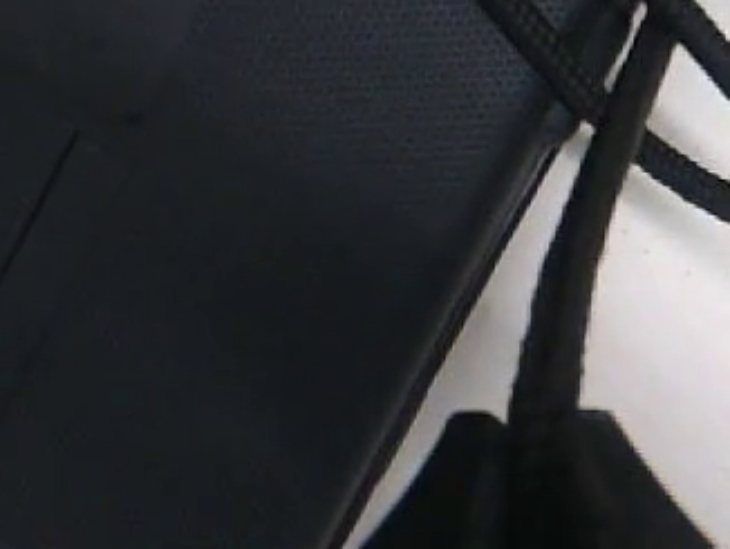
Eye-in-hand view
Q1. I want to know how far point (650, 395) is from the camera.
a) 26.3 cm
b) 47.3 cm
c) 85.1 cm
d) 14.6 cm
A1. a) 26.3 cm

Q2. Looking at this photo, what's the depth of point (460, 200)?
a) 9.7 cm
b) 19.5 cm
A2. b) 19.5 cm

Q3. Could you estimate how far point (54, 417) is from the camera?
a) 46.4 cm
b) 21.1 cm
A3. b) 21.1 cm

Q4. What's the depth of point (614, 368) in this frame?
a) 12.3 cm
b) 5.8 cm
c) 26.4 cm
d) 2.7 cm
A4. c) 26.4 cm

Q5. What distance separates point (345, 57) from the camera?
a) 19.4 cm
b) 30.9 cm
A5. a) 19.4 cm

Q6. What's the range from the camera to point (372, 415)?
a) 20.3 cm
b) 13.7 cm
A6. a) 20.3 cm

